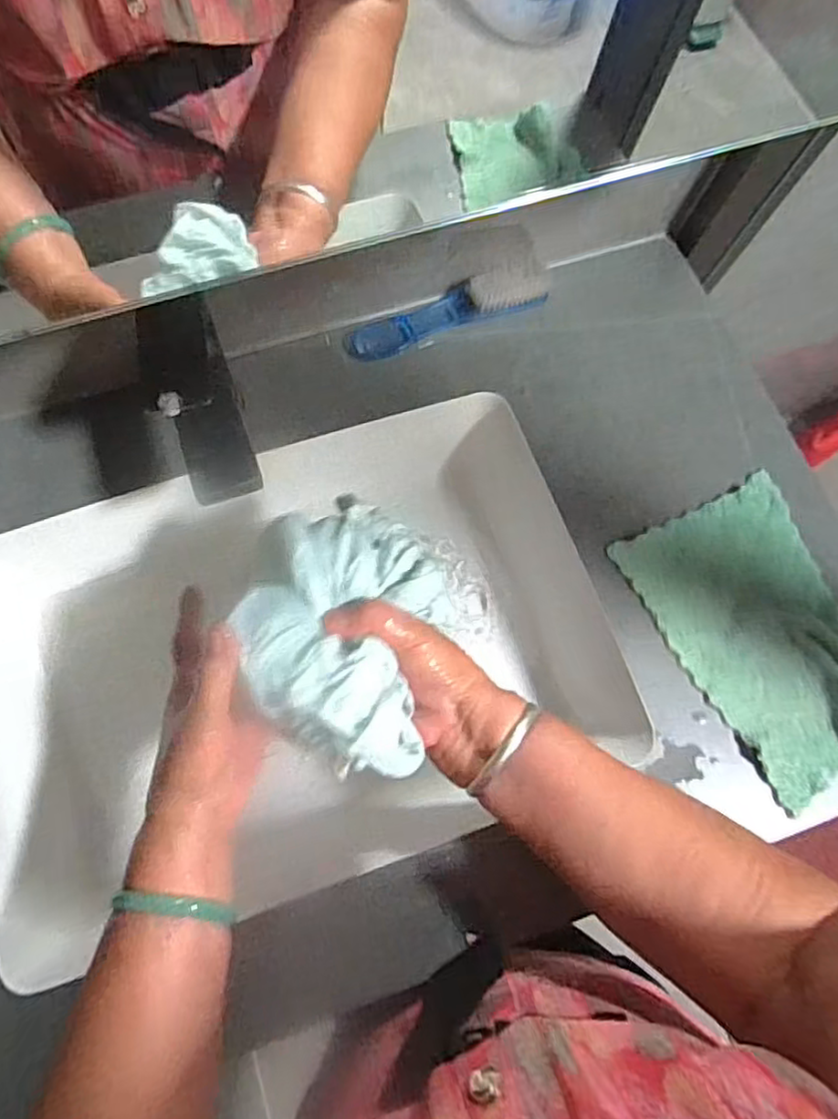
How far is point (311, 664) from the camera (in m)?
0.39
